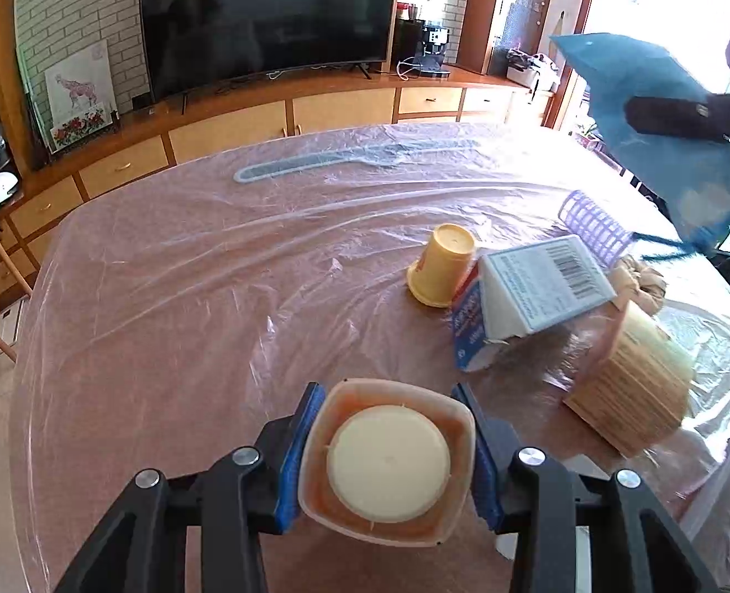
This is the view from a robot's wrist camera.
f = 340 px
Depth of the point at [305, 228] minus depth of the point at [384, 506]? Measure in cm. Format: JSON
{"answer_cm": 16.2}
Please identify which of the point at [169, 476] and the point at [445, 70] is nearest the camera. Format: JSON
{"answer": "point at [169, 476]"}
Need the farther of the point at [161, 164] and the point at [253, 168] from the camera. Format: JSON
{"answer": "point at [161, 164]"}
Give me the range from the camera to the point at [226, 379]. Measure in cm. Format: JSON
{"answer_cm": 15.8}
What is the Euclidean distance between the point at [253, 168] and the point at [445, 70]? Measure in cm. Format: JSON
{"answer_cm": 195.7}
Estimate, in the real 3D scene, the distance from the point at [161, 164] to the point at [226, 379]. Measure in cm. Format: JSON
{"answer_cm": 153.4}
